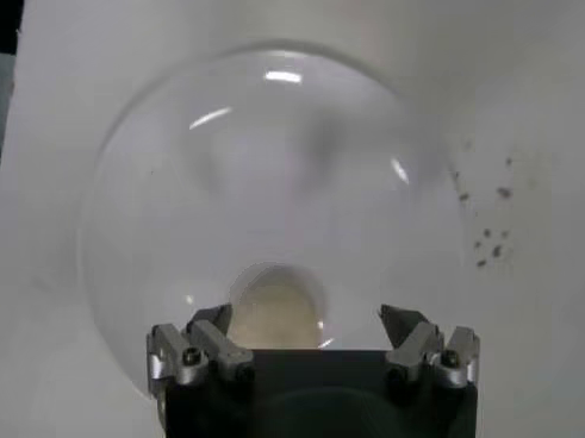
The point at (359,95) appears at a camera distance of 33.5 cm.
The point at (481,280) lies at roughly 36.6 cm from the camera.
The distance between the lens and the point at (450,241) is 35.3 cm.
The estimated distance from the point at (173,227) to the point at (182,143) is 7.1 cm.
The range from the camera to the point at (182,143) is 32.7 cm.
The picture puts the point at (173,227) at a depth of 32.7 cm.
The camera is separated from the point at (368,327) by 34.9 cm.
